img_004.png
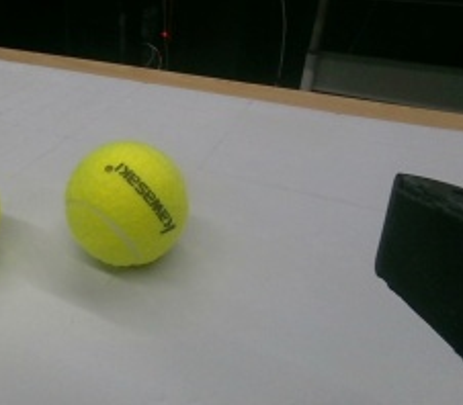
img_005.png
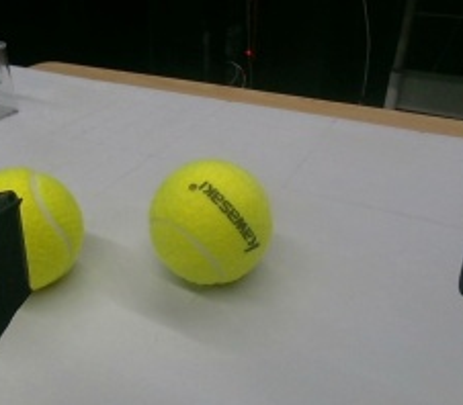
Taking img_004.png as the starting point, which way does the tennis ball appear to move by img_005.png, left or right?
Right.
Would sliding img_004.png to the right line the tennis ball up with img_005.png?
Yes.
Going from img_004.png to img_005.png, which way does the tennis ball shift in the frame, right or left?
Right.
